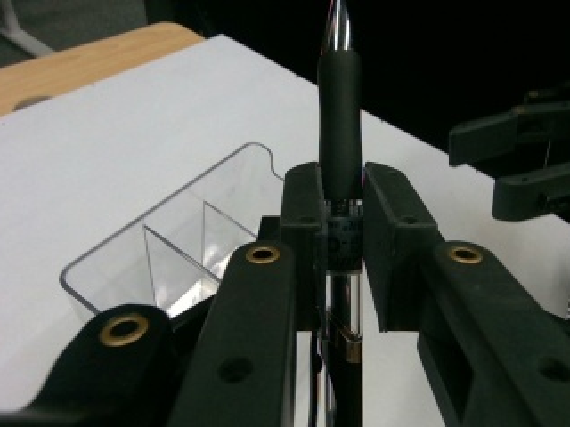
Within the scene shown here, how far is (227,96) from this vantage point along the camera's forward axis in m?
0.441

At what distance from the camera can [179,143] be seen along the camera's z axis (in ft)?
1.241

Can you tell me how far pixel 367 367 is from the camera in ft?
0.853

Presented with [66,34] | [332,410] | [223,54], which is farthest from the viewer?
[66,34]

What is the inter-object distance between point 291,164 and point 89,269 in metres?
0.241

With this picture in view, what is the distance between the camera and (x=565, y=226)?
38.7 centimetres

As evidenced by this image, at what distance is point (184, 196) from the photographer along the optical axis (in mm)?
206

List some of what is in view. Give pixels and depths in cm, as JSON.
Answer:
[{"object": "pen", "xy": [342, 125], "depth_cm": 9.3}, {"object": "organizer", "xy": [159, 258], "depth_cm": 21.4}]

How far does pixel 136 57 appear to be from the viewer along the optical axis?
49.3 cm

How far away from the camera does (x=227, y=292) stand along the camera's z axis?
0.065m

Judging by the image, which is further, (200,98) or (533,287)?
(200,98)

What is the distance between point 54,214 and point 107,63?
0.251 m

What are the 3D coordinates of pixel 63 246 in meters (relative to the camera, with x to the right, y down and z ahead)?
(-0.156, 0.023, 0.286)

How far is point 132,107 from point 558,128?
1.209 feet

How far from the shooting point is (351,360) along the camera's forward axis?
9.4 cm

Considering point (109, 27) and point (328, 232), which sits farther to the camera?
point (109, 27)

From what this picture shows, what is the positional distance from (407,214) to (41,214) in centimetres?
30.3

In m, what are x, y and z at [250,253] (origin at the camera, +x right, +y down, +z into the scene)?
(-0.006, 0.008, 0.075)
